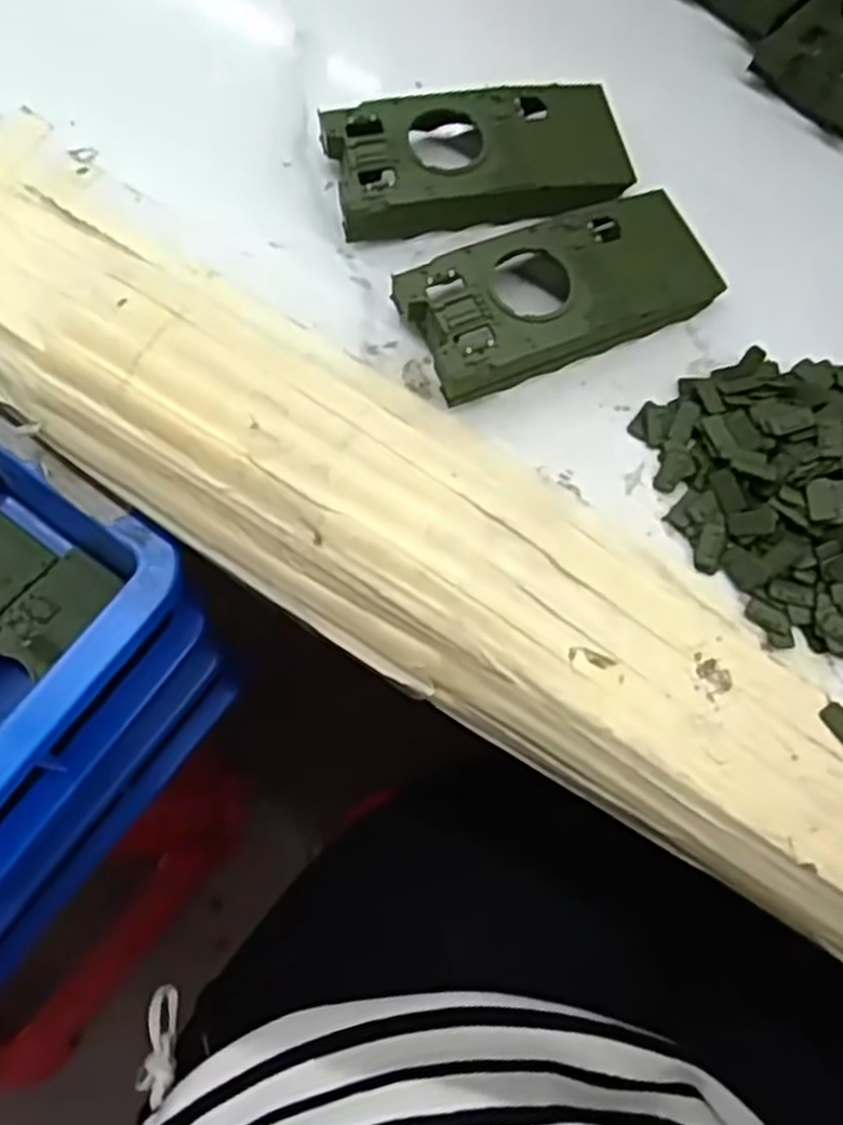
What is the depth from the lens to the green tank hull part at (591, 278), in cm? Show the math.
Opposite edges: (423, 340), (694, 235)
True size across the line of sight ≈ 9.8 cm
Size in pixels = √((694 − 423)² + (340 − 235)²) = 291 px
Focal length ≈ 870 px
Depth = focal length × true size / size in pixels = 870 × 9.8 / 291 = 29.3 cm
